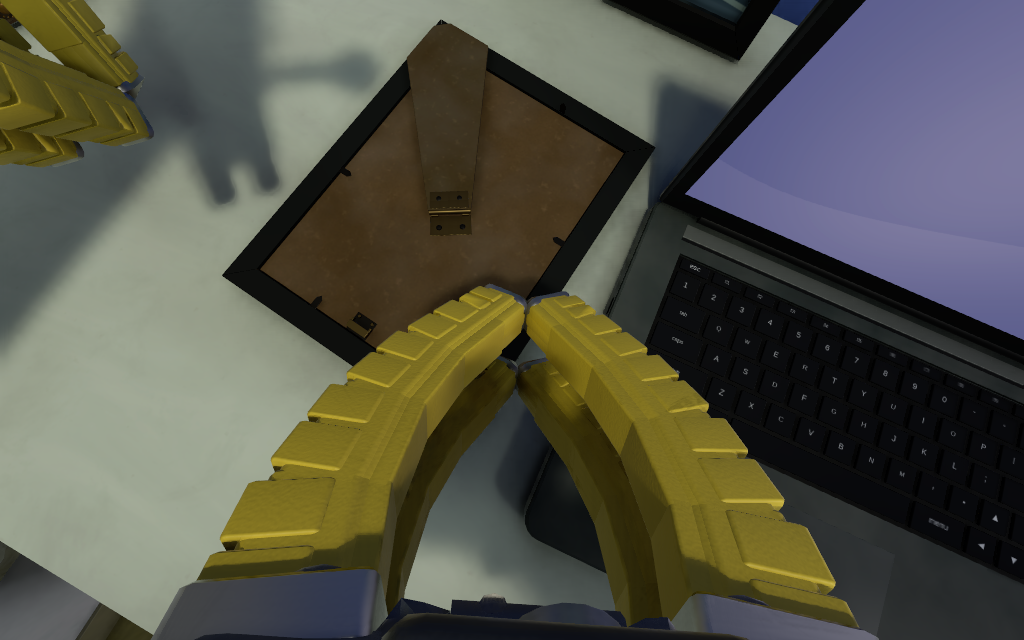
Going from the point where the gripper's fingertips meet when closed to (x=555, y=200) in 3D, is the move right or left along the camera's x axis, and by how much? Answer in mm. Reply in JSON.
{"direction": "right", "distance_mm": 27}

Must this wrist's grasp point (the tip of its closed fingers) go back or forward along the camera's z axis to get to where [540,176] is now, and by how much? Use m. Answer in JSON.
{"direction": "forward", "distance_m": 0.114}

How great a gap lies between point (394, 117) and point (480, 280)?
137 mm

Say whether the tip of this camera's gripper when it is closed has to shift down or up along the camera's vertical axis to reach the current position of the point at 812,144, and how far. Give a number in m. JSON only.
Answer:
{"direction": "up", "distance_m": 0.091}

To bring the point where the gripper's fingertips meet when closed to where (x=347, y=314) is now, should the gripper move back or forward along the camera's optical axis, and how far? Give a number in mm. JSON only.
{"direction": "forward", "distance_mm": 92}

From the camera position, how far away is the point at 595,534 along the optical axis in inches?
8.57

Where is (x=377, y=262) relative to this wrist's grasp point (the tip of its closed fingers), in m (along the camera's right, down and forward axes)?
(-0.094, -0.047, 0.099)

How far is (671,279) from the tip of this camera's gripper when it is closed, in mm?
151

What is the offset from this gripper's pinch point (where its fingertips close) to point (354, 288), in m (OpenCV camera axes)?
(-0.107, -0.029, 0.095)

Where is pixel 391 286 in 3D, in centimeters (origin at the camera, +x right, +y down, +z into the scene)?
(-8.0, -2.2, 24.3)

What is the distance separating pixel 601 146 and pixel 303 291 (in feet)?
0.755

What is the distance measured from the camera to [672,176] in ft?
0.917

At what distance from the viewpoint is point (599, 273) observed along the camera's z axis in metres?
0.264

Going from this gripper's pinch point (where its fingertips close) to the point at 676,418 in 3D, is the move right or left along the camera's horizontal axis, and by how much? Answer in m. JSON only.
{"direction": "right", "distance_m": 0.035}

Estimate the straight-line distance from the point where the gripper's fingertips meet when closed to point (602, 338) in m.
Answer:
0.043

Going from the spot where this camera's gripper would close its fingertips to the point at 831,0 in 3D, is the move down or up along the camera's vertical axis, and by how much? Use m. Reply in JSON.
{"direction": "up", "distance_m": 0.118}

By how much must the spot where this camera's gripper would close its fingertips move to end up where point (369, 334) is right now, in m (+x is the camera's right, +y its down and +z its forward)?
(-0.095, 0.001, 0.090)

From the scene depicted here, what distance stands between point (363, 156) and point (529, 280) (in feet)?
0.483

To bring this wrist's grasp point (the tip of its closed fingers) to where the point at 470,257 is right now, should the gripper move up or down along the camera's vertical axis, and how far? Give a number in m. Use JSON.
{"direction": "up", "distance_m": 0.051}

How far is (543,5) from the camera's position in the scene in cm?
30.4
